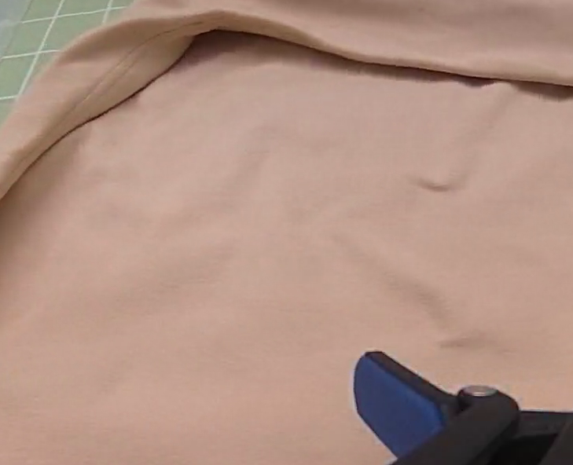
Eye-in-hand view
far object the surface at (141, 124) vs the surface at (325, 295) - The surface at (141, 124).
larger camera distance the surface at (241, 252) or the surface at (258, 89) - The surface at (258, 89).
estimated 3D distance, the surface at (241, 252) to the surface at (258, 89) - 10 centimetres.
distance from camera to the surface at (478, 97) - 28 centimetres.
the surface at (519, 265) distance from viewpoint - 22 centimetres.
measured depth of the surface at (523, 213) - 24 centimetres.
